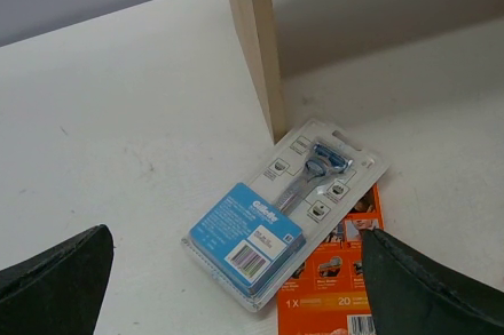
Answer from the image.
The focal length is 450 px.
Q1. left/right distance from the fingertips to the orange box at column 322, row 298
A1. right: 6.2 cm

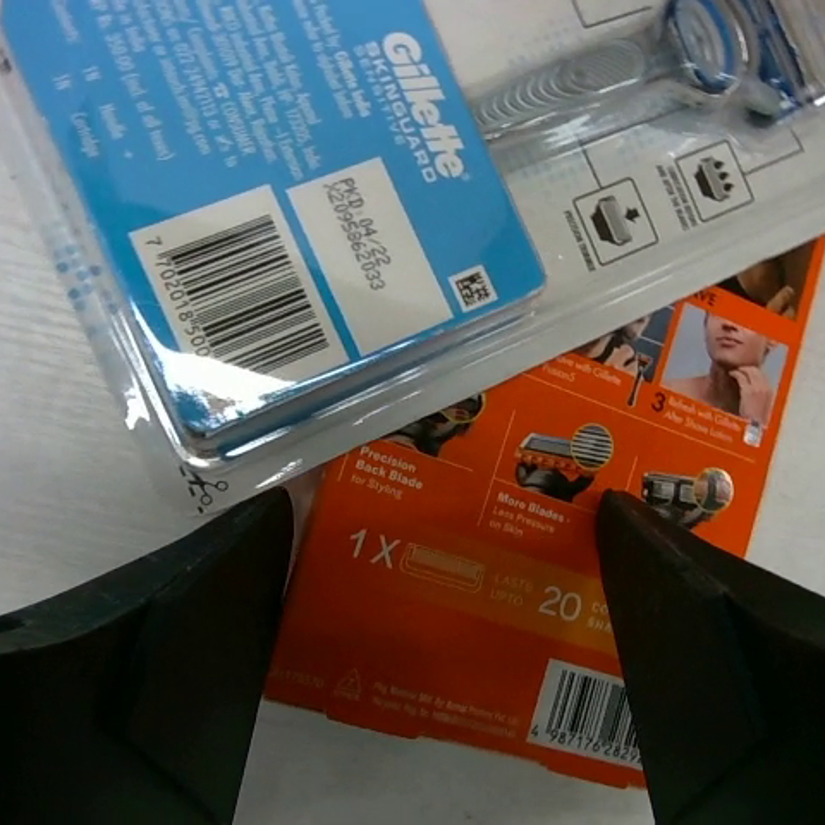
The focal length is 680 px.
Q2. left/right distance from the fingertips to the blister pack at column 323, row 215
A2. left: 1.8 cm

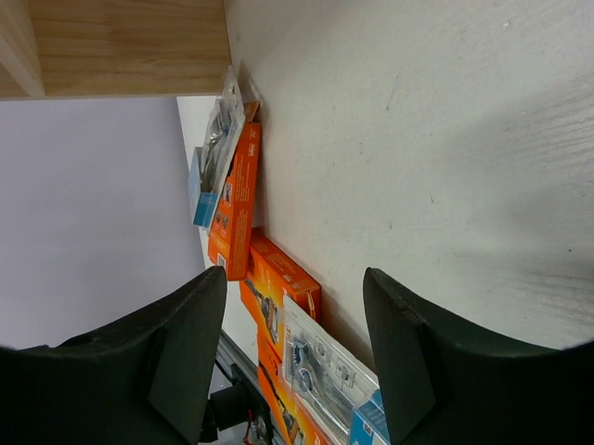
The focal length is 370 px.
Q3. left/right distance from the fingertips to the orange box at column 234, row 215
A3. left: 6.2 cm

